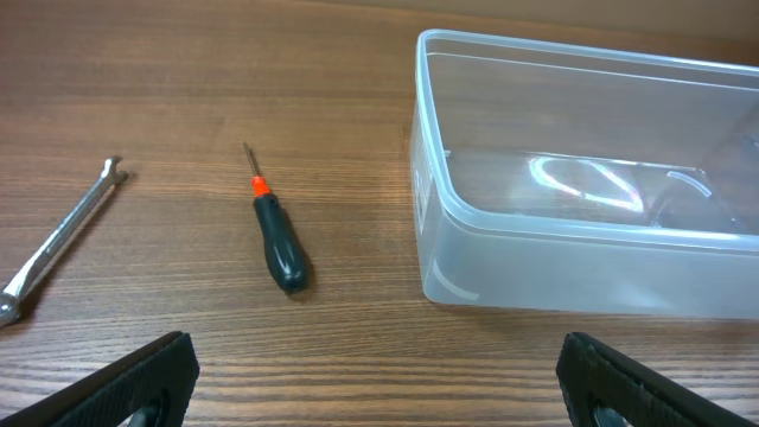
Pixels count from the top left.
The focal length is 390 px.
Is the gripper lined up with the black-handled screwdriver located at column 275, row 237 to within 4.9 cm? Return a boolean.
False
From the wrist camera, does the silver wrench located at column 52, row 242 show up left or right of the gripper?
Left
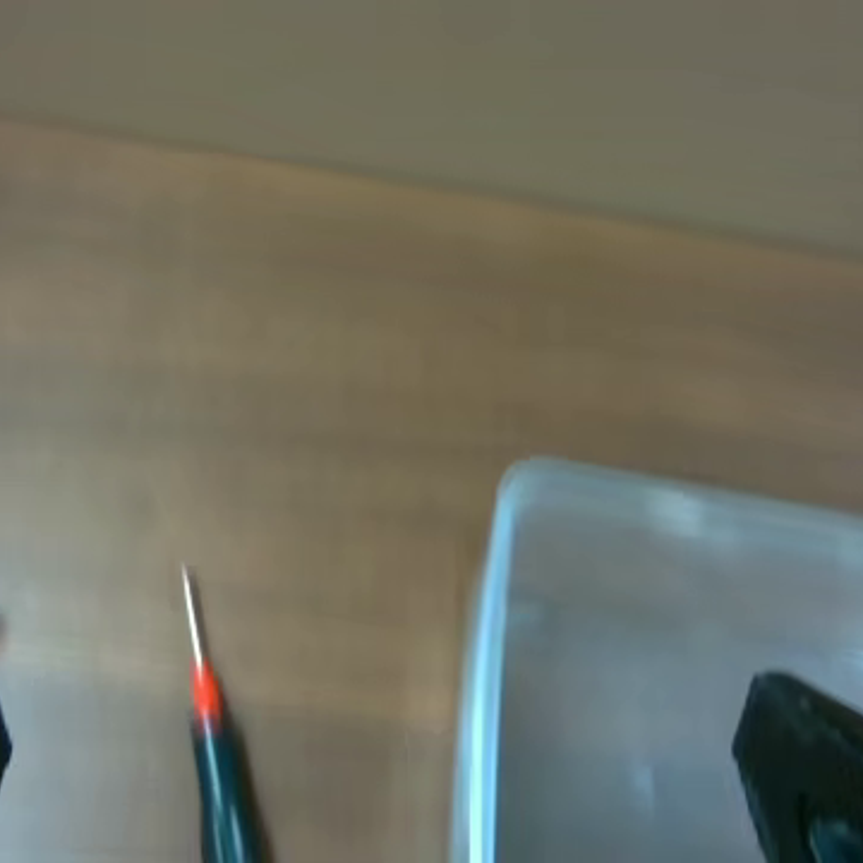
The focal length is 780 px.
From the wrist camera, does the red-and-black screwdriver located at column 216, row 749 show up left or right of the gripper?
Left
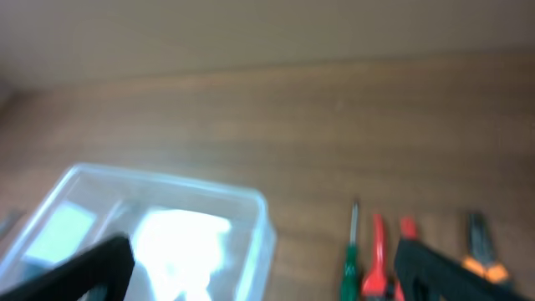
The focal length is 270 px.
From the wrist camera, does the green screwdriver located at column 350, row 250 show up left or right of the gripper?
Right
